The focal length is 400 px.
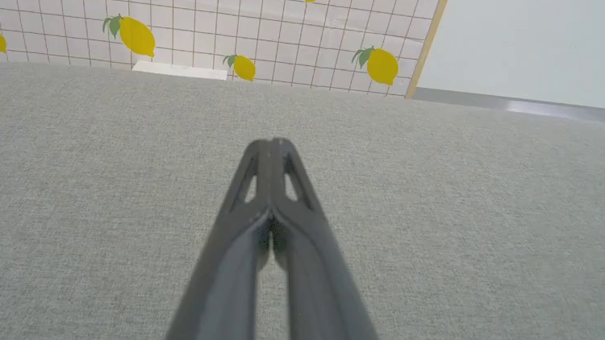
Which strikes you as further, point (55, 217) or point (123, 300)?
point (55, 217)

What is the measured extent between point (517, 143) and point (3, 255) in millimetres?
446

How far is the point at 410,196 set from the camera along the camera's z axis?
0.311 m

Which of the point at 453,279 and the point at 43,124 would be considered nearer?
the point at 453,279

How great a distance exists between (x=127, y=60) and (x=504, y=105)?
44.33 inches

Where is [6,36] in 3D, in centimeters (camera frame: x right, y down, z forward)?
(-69.6, -31.1, 81.5)

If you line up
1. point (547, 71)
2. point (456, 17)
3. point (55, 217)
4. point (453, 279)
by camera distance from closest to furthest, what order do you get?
point (55, 217) < point (453, 279) < point (456, 17) < point (547, 71)

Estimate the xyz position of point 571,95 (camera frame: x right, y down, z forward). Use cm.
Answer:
(84.1, -23.8, 130.4)

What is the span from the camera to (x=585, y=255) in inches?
11.73

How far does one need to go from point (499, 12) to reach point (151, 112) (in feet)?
3.571

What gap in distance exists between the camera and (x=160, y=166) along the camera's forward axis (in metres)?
0.283

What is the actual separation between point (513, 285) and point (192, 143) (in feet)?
0.790

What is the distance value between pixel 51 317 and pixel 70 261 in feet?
0.108

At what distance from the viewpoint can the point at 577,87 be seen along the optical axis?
1.287 meters

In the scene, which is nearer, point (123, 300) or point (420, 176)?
point (123, 300)

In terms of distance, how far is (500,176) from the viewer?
0.359 meters

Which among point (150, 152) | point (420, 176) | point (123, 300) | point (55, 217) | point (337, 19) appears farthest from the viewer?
point (337, 19)

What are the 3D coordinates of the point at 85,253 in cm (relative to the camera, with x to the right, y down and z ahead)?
(-12.4, 4.8, 21.7)

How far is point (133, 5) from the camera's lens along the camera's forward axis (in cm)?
80.6

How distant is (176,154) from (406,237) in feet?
0.578

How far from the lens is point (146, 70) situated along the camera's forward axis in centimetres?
87.5

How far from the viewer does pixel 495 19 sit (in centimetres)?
111.3

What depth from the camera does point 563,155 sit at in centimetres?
41.6
